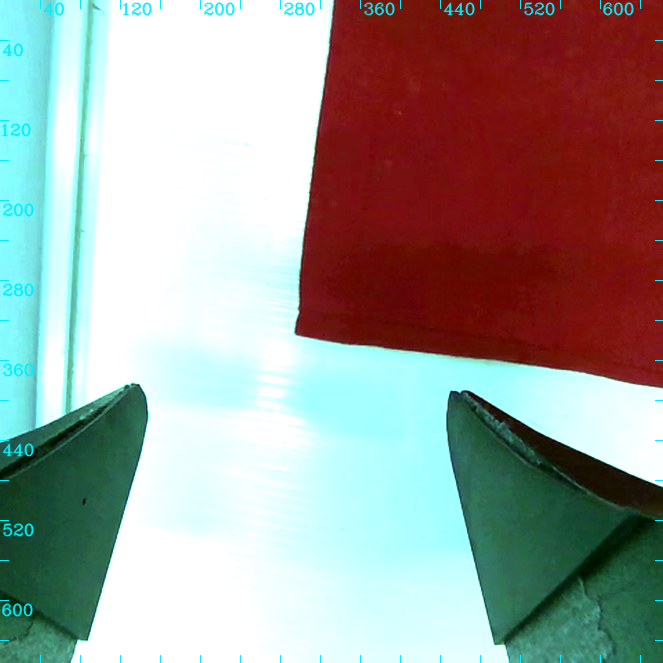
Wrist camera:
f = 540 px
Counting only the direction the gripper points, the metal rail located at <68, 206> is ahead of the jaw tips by 97 millimetres.
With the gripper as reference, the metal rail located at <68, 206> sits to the left.
